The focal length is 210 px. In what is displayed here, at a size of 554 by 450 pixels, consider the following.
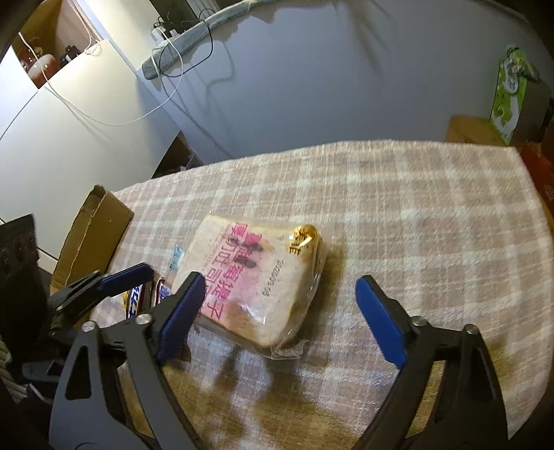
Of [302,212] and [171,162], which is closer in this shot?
[302,212]

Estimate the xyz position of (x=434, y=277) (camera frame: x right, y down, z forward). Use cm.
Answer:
(10.6, 4.0, 11.2)

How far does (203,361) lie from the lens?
0.141 meters

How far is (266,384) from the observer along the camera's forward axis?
4.62 inches

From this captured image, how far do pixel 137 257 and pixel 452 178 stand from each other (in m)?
0.364

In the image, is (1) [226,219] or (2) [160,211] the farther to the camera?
(2) [160,211]

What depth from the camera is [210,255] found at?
150 mm

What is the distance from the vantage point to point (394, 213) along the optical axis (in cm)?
14.7

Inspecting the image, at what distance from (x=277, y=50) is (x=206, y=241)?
531 mm

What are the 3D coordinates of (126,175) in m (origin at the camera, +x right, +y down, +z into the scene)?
(-0.469, -0.135, 0.529)

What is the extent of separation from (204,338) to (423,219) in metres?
0.200

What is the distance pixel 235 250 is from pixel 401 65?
23.39 inches

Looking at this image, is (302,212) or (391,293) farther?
(302,212)

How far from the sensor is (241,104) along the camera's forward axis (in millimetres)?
604

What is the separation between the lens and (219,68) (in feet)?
1.616

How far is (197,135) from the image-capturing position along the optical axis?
75.1 cm

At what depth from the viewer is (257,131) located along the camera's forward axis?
0.695 metres

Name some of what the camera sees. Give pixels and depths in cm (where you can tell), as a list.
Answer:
- bread bag (256, 280): 12.6 cm
- cardboard box (90, 235)
- table (433, 208): 13.5 cm
